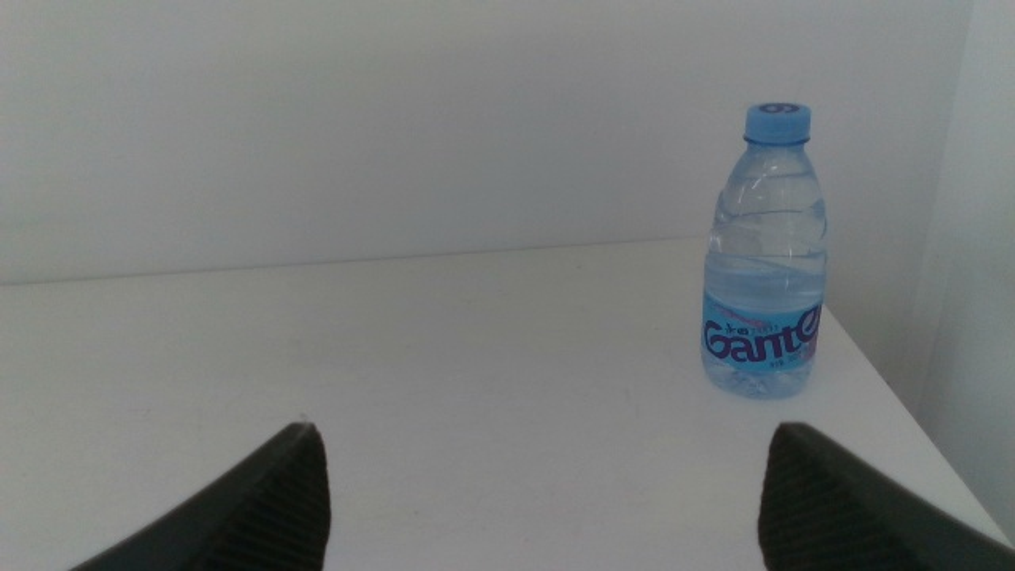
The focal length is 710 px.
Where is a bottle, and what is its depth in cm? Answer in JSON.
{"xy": [766, 240], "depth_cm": 37.5}
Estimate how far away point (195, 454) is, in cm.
40.5
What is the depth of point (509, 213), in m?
0.605
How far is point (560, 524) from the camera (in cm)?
33.5
